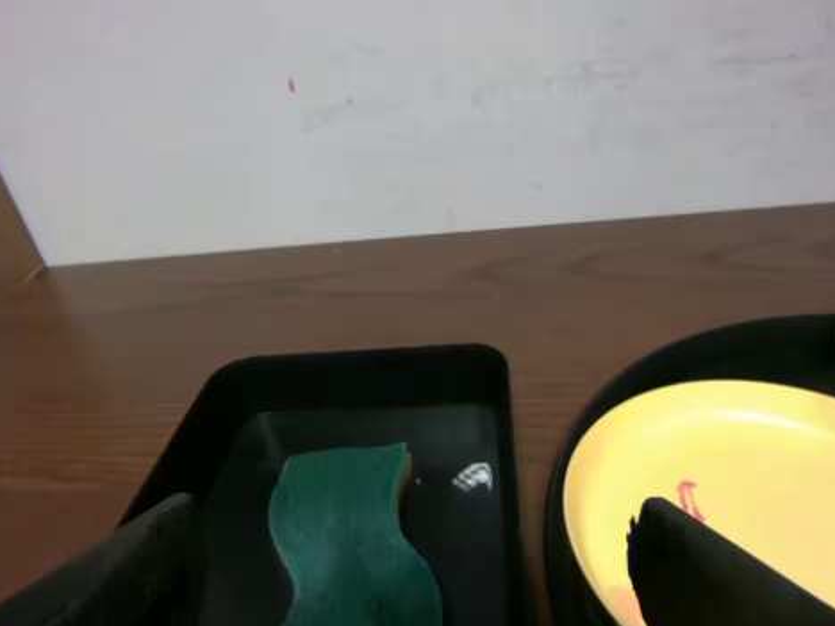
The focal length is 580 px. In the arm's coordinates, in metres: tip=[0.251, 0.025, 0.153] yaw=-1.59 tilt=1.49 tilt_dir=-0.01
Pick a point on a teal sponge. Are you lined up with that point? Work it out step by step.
Teal sponge: pixel (368, 598)
Where the gripper would land if it went straight down: below the image
Offset right in the image ≈ -0.035 m
Offset up in the image ≈ 0.077 m
Image right, in the arm's axes = (cos(yaw), sin(yaw)) = (cos(-1.59), sin(-1.59)) = (-0.019, -1.000)
Image up, in the arm's axes = (-sin(yaw), cos(yaw)) = (1.000, -0.019)
Move = offset right * image right + offset up * image up = -0.035 * (-0.019, -1.000) + 0.077 * (1.000, -0.019) = (0.078, 0.034) m
Target = tip + move = (0.251, 0.025) + (0.078, 0.034) = (0.329, 0.059) m
Distance to move = sqrt(0.078^2 + 0.034^2) = 0.085 m
Lined up (within 0.02 m)? 0.085 >= 0.02, so no
